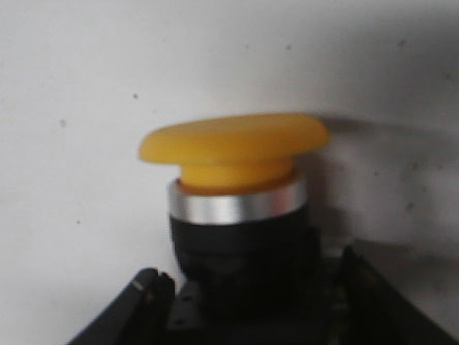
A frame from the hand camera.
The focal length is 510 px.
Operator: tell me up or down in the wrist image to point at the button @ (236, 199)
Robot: up
